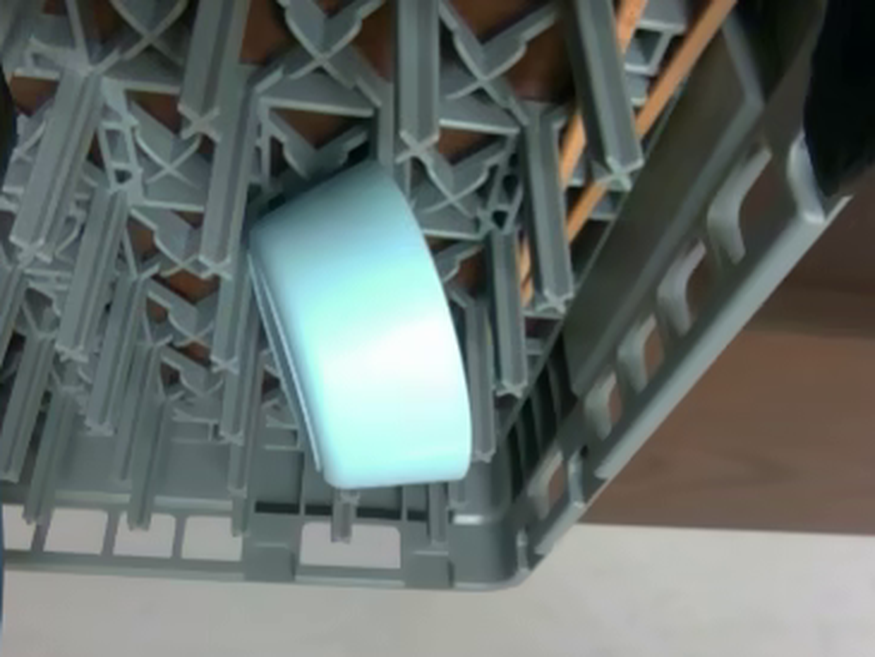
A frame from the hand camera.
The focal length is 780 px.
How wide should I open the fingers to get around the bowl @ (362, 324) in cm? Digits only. 5.7
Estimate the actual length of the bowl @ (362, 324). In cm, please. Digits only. 10.4
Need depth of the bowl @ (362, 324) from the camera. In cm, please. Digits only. 23.0
